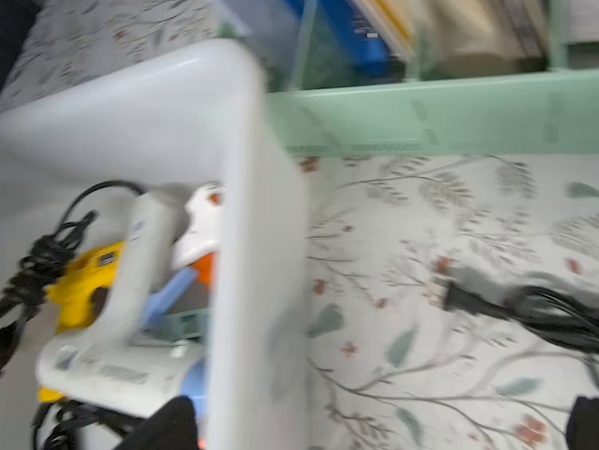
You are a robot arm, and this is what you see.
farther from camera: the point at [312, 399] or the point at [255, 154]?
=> The point at [312, 399] is the more distant one.
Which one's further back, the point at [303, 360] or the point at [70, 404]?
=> The point at [70, 404] is more distant.
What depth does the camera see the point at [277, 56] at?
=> It's 303 mm away.
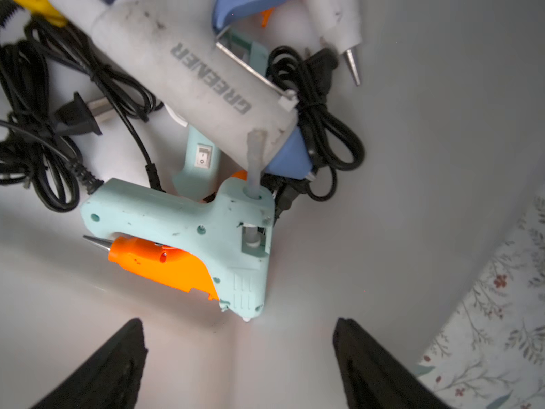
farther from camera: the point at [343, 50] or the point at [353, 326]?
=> The point at [343, 50] is the more distant one.
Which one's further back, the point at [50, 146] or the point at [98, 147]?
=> The point at [98, 147] is more distant.
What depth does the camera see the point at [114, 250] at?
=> It's 157 mm away.
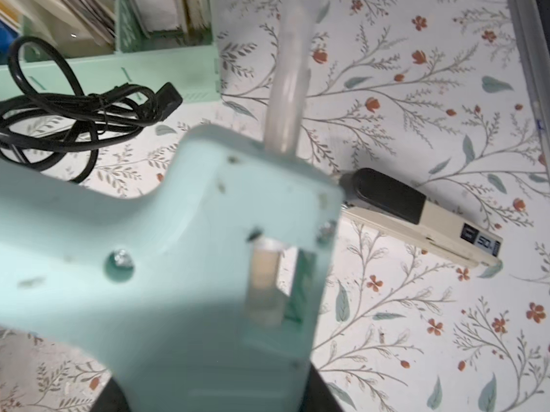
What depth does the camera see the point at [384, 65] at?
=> It's 376 mm away.
